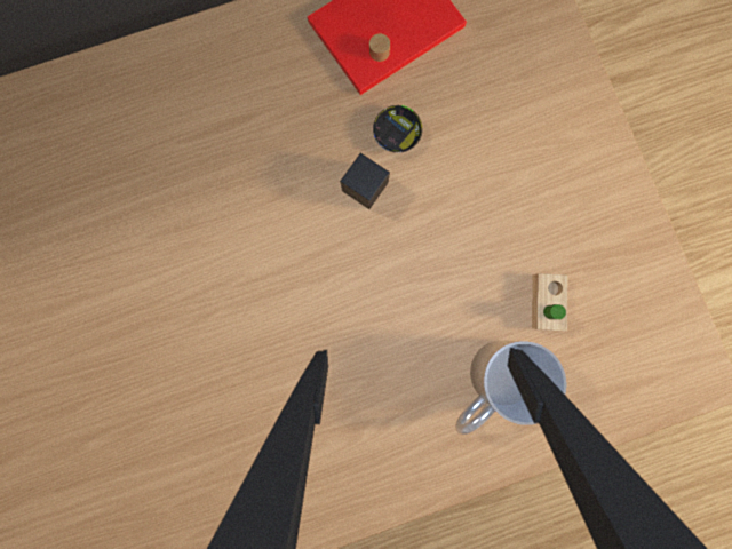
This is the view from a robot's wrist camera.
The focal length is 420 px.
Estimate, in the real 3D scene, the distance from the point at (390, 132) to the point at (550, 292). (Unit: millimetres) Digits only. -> 257
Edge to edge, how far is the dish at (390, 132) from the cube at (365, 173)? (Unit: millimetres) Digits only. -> 26
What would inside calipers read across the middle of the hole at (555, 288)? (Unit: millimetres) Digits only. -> 16
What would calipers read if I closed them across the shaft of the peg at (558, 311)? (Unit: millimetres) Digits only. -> 16
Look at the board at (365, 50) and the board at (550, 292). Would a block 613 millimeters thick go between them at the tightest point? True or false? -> False
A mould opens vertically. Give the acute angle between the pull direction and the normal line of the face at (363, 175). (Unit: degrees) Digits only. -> 0
